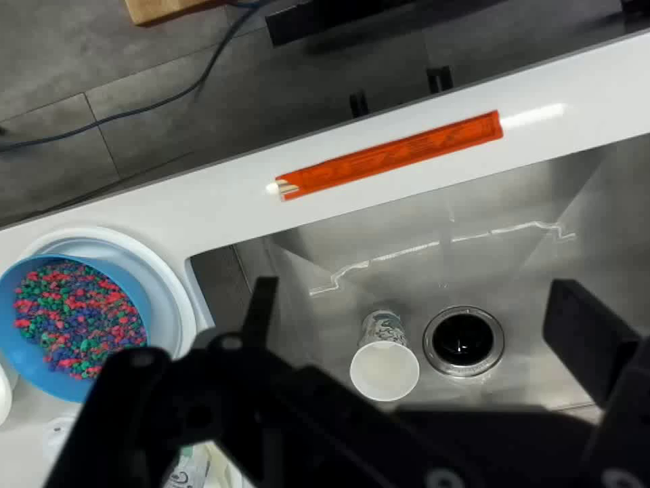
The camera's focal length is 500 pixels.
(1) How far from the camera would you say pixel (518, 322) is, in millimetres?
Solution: Approx. 725mm.
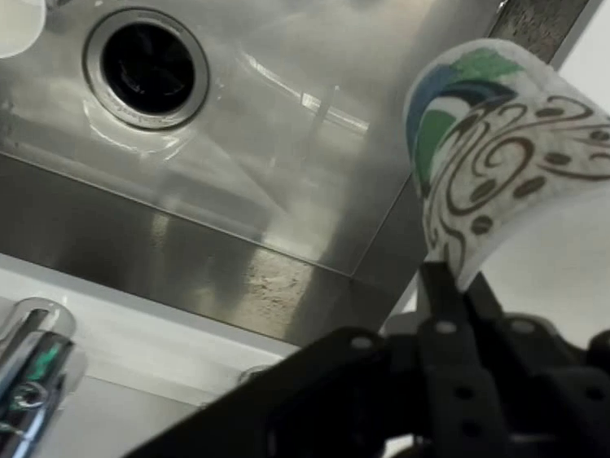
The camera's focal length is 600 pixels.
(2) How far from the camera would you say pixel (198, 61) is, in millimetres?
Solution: Approx. 594mm.
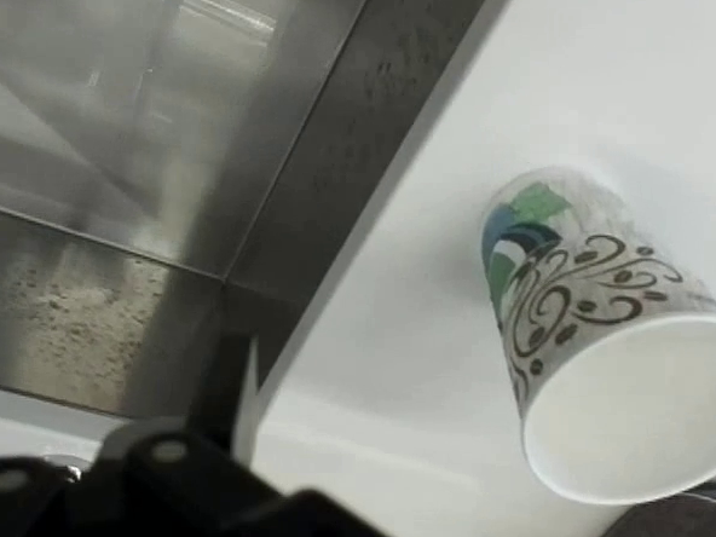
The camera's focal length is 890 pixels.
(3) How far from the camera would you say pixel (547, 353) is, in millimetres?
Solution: Approx. 287mm.
